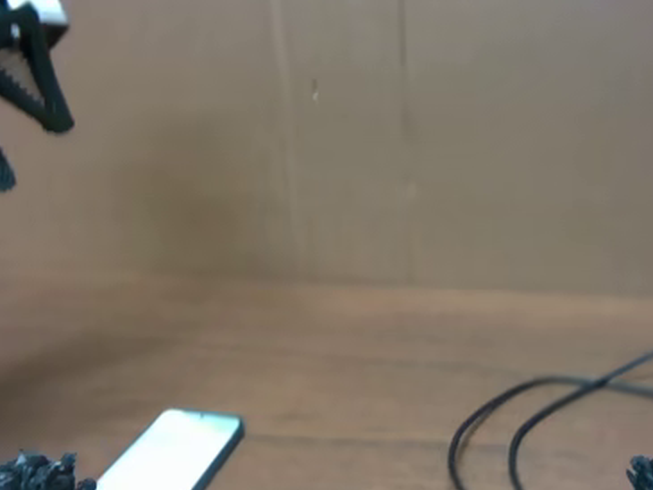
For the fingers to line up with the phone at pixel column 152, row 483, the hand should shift 13.9 cm to the left.
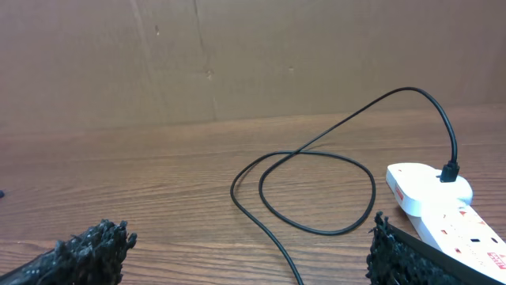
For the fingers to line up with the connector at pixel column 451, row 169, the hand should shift 21.2 cm to the right.
